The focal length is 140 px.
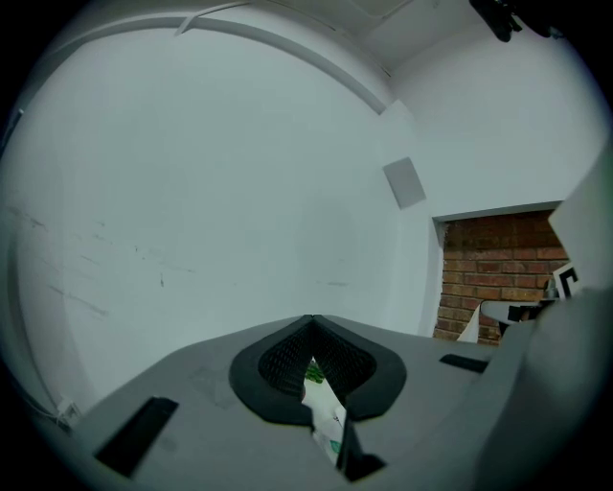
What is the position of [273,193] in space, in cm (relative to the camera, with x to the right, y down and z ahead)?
(-8.9, -13.6, 35.2)

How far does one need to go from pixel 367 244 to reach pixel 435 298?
1.552 feet

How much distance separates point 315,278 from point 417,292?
46.4cm

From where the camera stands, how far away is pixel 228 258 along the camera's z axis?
0.970 ft

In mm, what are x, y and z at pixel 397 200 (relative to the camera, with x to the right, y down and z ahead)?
(452, -233, 652)

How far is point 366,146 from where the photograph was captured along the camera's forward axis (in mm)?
565

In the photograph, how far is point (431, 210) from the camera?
0.542m

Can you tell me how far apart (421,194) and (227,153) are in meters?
0.760

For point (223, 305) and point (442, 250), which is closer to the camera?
point (223, 305)

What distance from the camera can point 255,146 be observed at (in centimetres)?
32.8

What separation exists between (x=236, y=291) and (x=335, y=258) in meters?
0.293

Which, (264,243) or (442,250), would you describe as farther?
(442,250)

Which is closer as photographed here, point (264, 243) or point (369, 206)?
point (264, 243)

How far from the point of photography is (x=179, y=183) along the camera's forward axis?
0.242 meters

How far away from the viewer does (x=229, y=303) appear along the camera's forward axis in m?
0.290

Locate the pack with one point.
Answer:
(327,415)

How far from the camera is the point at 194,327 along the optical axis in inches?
9.68

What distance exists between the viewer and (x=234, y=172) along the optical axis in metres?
0.304
